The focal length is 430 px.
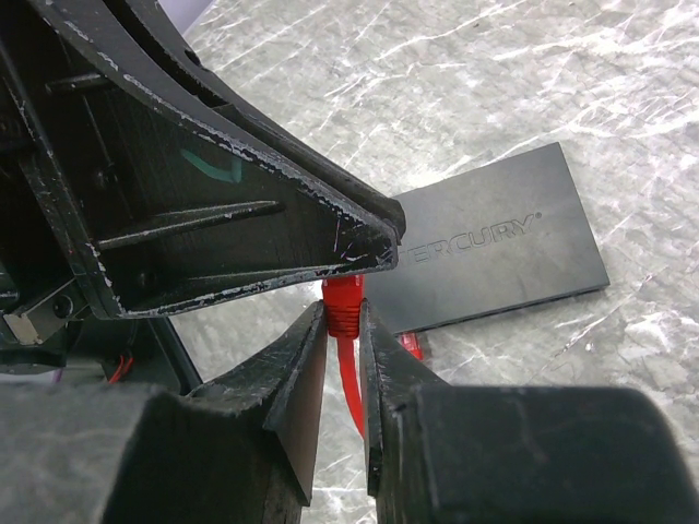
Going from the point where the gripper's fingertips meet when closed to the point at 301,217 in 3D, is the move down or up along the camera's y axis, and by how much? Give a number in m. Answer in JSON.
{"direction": "up", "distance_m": 0.030}

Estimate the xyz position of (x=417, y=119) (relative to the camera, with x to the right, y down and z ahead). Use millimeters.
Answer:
(50, -116, 355)

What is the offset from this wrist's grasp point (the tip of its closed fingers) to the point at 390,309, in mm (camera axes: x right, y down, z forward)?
(28, 16, 153)

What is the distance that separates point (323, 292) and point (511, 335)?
0.645 feet

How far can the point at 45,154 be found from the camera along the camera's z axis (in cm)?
10.1

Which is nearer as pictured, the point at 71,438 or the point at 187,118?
the point at 71,438

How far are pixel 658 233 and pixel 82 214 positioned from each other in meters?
0.309

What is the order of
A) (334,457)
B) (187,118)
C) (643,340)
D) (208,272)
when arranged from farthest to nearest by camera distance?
1. (334,457)
2. (643,340)
3. (208,272)
4. (187,118)

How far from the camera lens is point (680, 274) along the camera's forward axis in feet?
0.861

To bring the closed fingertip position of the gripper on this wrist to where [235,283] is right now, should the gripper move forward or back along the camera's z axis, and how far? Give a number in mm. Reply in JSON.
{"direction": "back", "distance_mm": 22}

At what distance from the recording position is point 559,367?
0.905 ft

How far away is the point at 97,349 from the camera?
370 millimetres

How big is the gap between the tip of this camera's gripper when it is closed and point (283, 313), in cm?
22.2

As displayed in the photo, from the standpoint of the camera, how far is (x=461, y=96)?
344 mm

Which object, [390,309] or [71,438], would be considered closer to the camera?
[71,438]

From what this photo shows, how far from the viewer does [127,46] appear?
10.1cm

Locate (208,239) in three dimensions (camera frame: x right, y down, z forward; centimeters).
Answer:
(-4.4, -0.6, 12.6)

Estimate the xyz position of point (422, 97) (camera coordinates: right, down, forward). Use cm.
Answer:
(5.4, -13.5, 35.7)

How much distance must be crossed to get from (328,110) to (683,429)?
0.349 metres

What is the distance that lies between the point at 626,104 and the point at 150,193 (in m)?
0.315

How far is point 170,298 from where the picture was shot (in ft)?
0.413

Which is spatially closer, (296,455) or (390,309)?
(296,455)

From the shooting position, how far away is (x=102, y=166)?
114mm

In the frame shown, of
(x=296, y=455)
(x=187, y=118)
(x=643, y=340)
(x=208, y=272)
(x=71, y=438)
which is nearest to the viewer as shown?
(x=71, y=438)

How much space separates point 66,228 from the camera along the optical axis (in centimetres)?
11.1

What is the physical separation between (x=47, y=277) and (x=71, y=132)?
40 millimetres

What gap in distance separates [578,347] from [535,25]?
0.248 m
